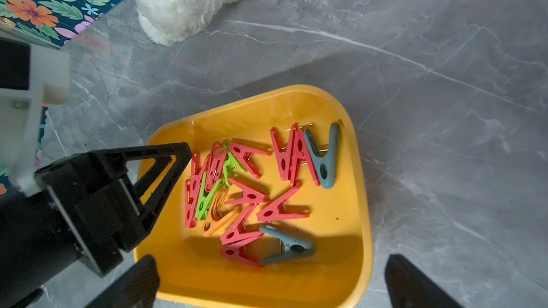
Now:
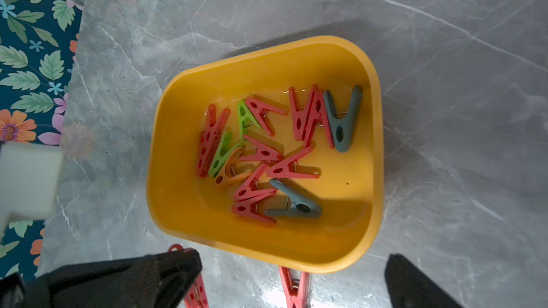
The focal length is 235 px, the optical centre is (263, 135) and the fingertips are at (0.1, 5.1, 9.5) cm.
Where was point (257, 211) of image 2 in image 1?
[246, 254]
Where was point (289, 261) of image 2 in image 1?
out of view
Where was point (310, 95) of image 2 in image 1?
[291, 135]
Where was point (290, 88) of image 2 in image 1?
[271, 130]
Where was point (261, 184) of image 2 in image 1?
[249, 226]
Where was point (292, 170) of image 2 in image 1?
[282, 211]
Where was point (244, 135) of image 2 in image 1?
[229, 178]
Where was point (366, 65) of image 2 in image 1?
[337, 107]
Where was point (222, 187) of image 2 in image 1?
[210, 233]
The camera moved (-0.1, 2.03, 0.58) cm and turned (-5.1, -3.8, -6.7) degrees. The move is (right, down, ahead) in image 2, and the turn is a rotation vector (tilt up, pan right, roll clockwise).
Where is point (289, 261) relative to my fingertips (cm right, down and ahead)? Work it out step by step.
In image 1: out of view, so can't triangulate
Estimated depth ~ 16.3 cm
Right of the camera ~ 1.8 cm
Down from the camera ~ 8.2 cm
From the fingertips = (right, down, depth) - fingertips = (1.8, 8.2, 16.3) - (0.1, 5.1, 9.5) = (1.7, 3.1, 6.8) cm
Between the fingers? no
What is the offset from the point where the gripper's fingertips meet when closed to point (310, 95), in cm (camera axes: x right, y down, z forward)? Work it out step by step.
In image 1: (291, 135)
Lens distortion: small, but non-square pixels can throw off triangulation
Estimated depth ~ 23.8 cm
Right of the camera ~ 4.7 cm
Down from the camera ~ -3.8 cm
From the fingertips = (right, down, depth) - fingertips = (4.7, -3.8, 23.8) - (0.1, 5.1, 9.5) = (4.6, -8.9, 14.3) cm
Between the fingers? no
